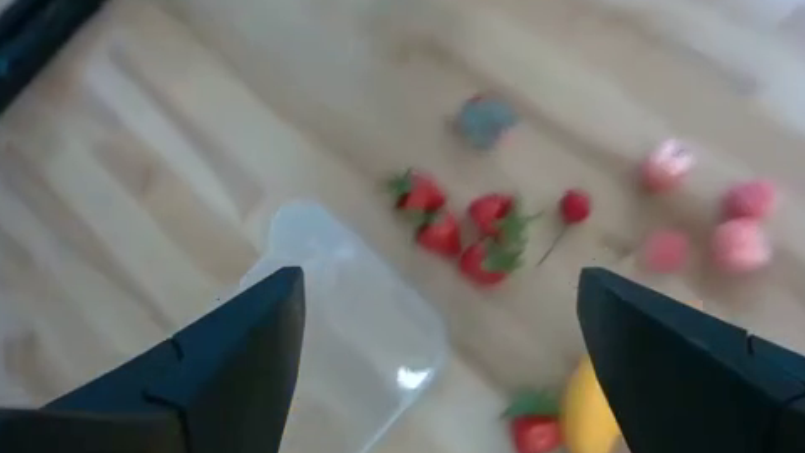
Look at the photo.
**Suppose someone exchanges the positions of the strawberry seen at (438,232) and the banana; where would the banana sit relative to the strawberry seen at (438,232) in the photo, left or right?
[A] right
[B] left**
[B]

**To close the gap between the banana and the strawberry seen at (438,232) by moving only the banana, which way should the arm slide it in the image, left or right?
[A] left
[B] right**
[A]

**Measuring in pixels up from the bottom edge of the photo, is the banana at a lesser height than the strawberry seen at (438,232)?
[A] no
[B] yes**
[B]

